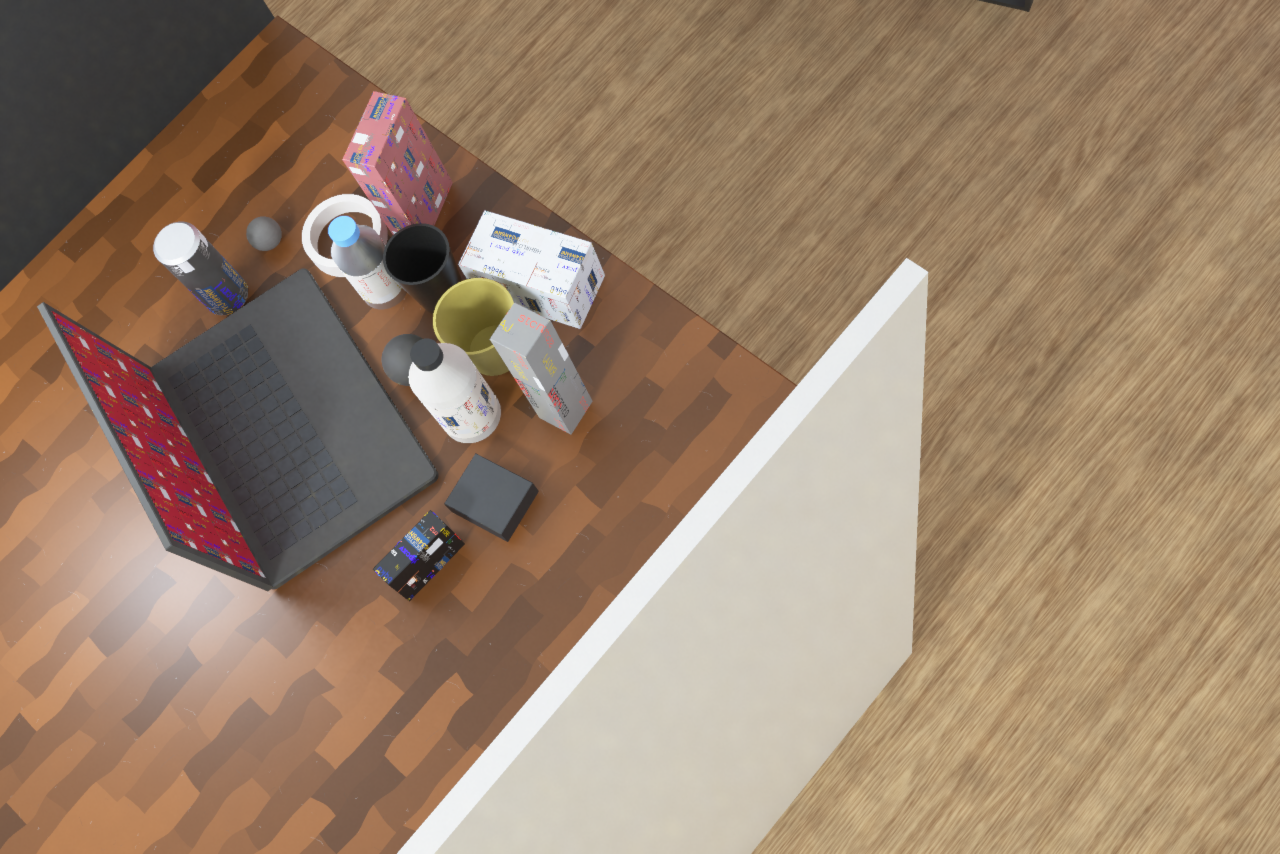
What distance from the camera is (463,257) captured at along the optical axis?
1.534 m

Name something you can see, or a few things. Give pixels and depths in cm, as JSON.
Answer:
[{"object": "bottle", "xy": [453, 390], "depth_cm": 142.8}]

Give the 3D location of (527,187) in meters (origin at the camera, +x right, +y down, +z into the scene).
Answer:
(-0.215, -0.459, 2.730)

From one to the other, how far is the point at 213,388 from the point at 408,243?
0.280 meters

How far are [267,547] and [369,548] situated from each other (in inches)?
4.33

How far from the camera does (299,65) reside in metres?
1.764

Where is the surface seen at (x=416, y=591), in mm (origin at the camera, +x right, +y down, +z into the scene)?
(-232, 171, 1482)

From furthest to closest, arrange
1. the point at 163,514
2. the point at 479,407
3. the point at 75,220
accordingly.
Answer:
1. the point at 75,220
2. the point at 479,407
3. the point at 163,514

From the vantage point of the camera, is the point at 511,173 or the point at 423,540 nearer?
the point at 423,540

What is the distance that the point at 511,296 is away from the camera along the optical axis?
1559 mm

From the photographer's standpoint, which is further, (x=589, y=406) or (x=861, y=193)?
(x=861, y=193)

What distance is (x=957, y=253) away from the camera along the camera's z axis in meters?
2.530

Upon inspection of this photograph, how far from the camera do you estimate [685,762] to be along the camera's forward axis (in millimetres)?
1434

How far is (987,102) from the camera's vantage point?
263.0 centimetres

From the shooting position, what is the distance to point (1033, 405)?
2.406 meters

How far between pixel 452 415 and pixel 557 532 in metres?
0.163

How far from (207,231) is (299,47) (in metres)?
0.268

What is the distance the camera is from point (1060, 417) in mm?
2391
